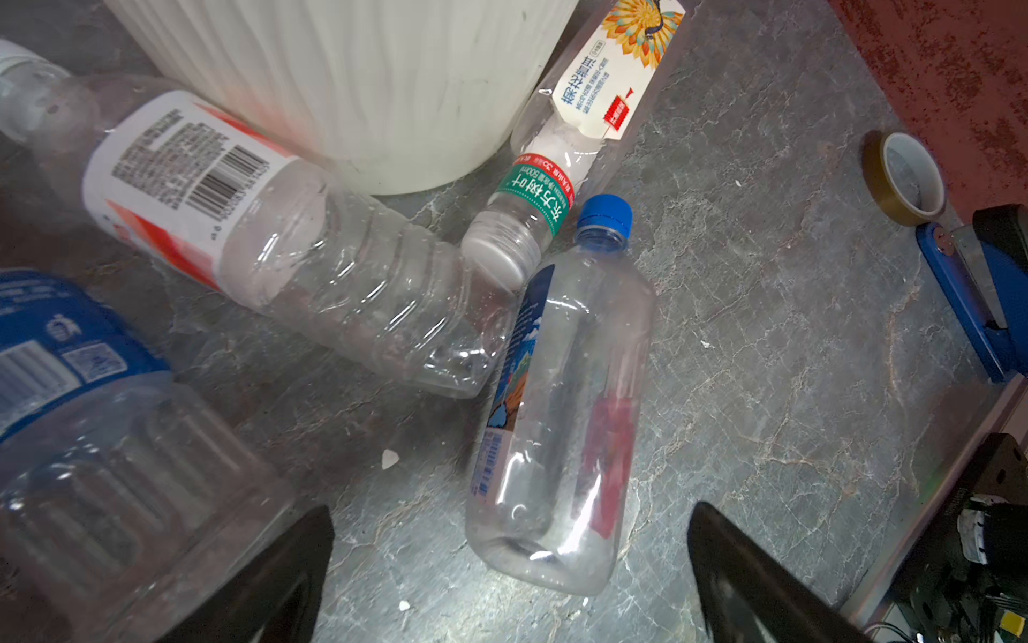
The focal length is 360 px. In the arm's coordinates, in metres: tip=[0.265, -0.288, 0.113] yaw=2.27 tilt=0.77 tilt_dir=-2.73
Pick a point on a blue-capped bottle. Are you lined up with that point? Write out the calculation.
Blue-capped bottle: at (561, 424)
Going straight down, the gripper lands at: (453, 476)
Gap right in the image ~ 0.038 m
Gap up in the image ~ 0.025 m
Image right, in the arm's axes = (cos(yaw), sin(yaw)) = (cos(2.27), sin(2.27)) = (-0.644, 0.765)
Image up, in the arm's axes = (-sin(yaw), cos(yaw)) = (-0.765, -0.644)
Move = gap right * image right + gap up * image up = 0.038 * (-0.644, 0.765) + 0.025 * (-0.765, -0.644) = (-0.044, 0.013) m
New position = tip + move = (0.265, -0.288) + (-0.044, 0.013) = (0.221, -0.275) m
Distance to move = sqrt((-0.044)**2 + 0.013**2) = 0.046 m
Lined up (within 0.02 m)? 0.046 >= 0.02, so no
